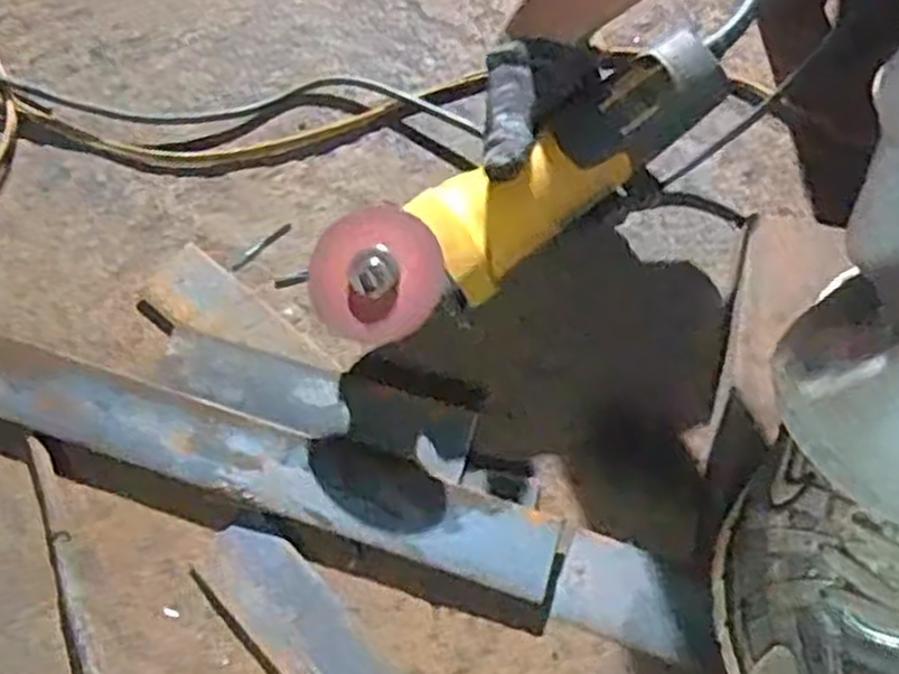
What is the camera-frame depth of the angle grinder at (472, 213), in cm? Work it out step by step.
Edges: (315, 311), (729, 81)
Actual size across the view ≈ 28.5 cm
Apparent size = sqrt((729 - 315)^2 + (311 - 81)^2) = 474 px
Focal length ≈ 900 px
Depth = focal length * actual size / apparent size = 900 * 28.5 / 474 = 54.1 cm
